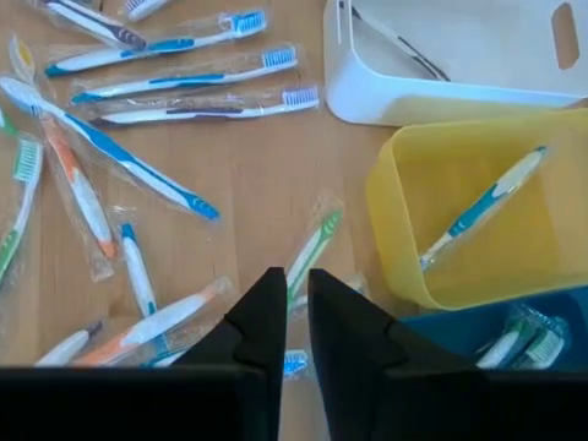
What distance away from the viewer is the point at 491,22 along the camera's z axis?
15.54 inches

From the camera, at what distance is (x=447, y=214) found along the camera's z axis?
34.7cm

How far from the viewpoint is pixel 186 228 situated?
29.6 centimetres

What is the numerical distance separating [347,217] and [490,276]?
130 millimetres

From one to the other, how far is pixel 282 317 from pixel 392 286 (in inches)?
9.89

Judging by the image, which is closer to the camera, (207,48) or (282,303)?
(282,303)

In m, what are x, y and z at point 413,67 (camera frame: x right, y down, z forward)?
(0.108, -0.139, 0.370)

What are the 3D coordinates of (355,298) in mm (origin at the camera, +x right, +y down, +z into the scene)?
(13, 17, 88)

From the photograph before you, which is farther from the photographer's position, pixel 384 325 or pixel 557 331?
pixel 557 331

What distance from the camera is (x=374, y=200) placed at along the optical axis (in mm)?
321

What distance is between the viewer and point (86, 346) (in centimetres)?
26.1

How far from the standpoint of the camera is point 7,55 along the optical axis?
0.290 m

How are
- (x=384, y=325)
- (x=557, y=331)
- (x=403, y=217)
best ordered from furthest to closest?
1. (x=557, y=331)
2. (x=403, y=217)
3. (x=384, y=325)

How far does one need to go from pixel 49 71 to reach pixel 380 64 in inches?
10.89

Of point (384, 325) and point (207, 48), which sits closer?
point (384, 325)

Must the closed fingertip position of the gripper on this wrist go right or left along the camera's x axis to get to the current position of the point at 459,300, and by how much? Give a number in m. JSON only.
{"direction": "right", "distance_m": 0.116}

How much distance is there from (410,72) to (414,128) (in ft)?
0.373

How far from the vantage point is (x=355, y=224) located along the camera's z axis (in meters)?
0.328

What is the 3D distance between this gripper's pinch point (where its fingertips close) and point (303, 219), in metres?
0.210

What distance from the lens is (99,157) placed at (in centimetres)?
28.7

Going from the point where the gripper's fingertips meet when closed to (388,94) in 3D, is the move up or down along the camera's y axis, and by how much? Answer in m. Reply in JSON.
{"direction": "up", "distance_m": 0.108}

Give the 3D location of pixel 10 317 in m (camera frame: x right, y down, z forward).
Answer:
(-0.193, 0.066, 0.256)

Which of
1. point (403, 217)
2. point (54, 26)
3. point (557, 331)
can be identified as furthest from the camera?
point (557, 331)

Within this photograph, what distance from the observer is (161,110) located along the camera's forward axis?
30.4 cm

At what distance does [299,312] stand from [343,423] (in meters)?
0.218

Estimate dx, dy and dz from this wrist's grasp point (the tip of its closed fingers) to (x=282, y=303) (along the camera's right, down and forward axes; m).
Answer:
(-0.005, -0.001, -0.026)

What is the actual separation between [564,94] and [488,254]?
0.431ft
